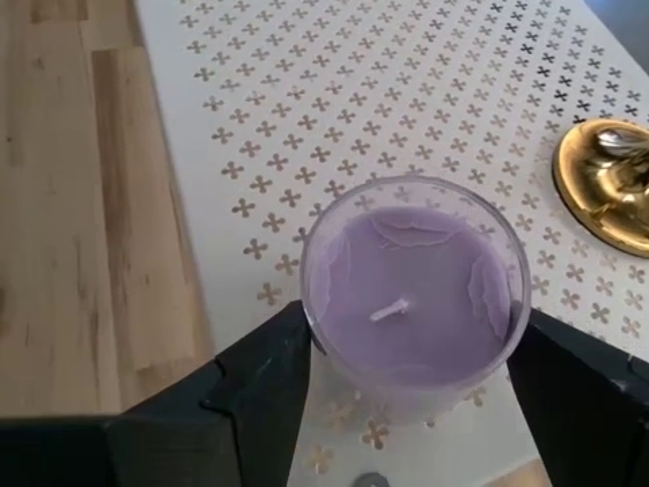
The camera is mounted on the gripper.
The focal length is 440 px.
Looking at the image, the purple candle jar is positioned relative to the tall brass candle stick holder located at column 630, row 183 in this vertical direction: down.
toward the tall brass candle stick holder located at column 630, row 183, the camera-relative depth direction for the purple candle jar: farther
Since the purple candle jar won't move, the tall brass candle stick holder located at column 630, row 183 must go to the left in the image to meet it.
